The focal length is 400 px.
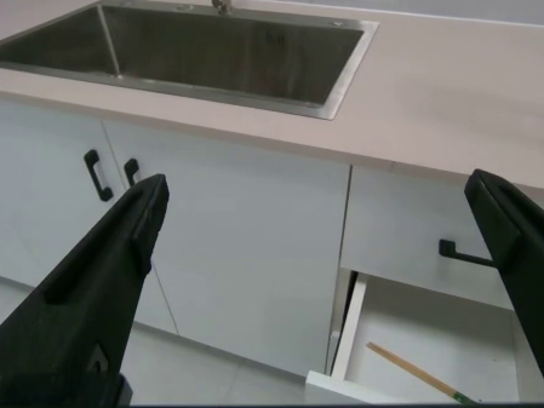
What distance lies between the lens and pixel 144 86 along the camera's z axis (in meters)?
0.617

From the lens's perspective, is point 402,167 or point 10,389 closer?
point 10,389

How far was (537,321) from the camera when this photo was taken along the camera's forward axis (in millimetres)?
93

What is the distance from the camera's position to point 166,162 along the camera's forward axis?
2.007 feet

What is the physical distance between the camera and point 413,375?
0.678m

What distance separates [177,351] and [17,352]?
1060 millimetres

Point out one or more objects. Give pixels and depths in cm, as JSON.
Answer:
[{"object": "drawer", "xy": [427, 326], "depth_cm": 74.0}]

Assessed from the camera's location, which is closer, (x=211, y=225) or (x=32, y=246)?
(x=211, y=225)

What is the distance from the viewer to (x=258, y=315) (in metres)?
0.799

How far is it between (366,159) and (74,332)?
0.429m

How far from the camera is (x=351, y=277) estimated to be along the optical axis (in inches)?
25.91

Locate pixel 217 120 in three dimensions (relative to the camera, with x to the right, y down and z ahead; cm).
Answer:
(-7.3, -11.2, 53.6)

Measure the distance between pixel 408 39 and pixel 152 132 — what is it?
0.535 m

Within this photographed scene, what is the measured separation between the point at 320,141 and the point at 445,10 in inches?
23.77

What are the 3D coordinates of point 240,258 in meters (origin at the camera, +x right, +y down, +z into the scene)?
(-0.055, 0.096, 0.703)

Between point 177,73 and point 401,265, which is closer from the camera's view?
point 401,265

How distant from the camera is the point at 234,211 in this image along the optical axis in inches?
24.76

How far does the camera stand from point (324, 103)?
56.6 cm
